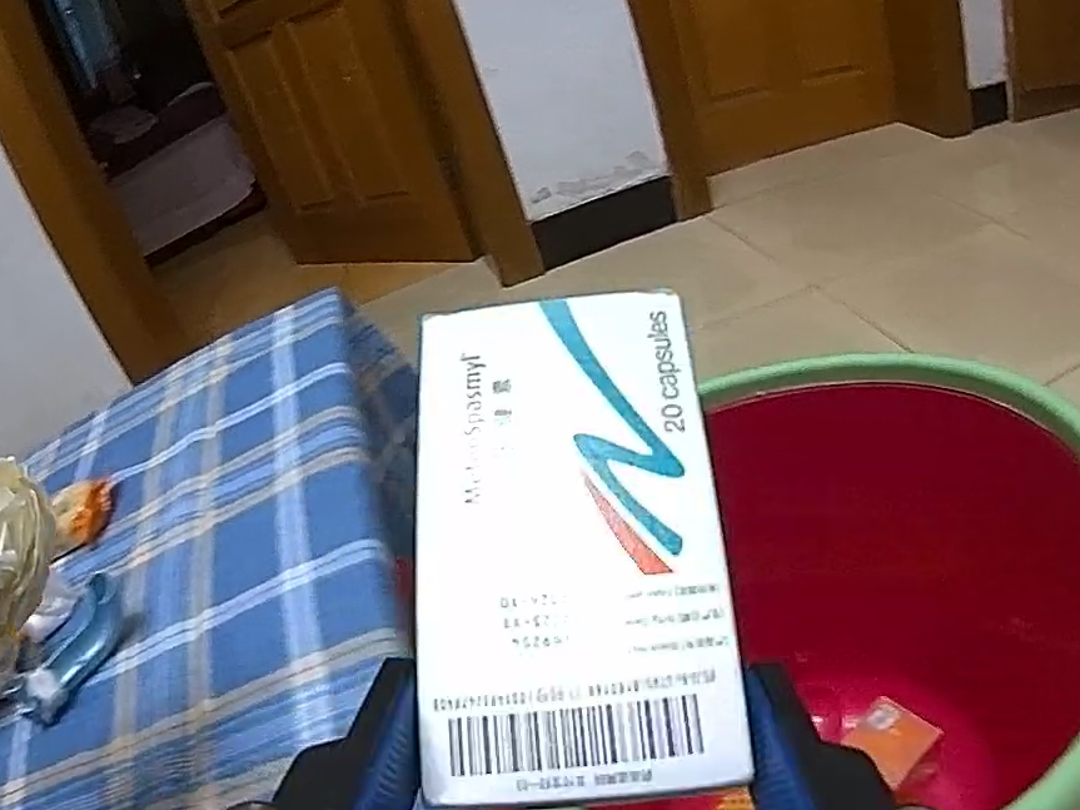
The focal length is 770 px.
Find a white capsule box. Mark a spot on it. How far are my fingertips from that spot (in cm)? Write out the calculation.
Where the fingertips would meet: at (585, 696), depth: about 12.9 cm
White capsule box: at (578, 555), depth: about 11.7 cm
Forward = object depth - fingertip depth = 11.7 - 12.9 = -1.2 cm
Right of the fingertips: about -0.1 cm
Down from the fingertips: about -2.6 cm
Straight-line distance = sqrt(forward^2 + right^2 + down^2) = sqrt((-1.2)^2 + (-0.1)^2 + (-2.6)^2) = 2.9 cm
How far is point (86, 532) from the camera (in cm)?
33.6
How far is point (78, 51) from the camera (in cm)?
269.0
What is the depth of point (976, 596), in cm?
33.4
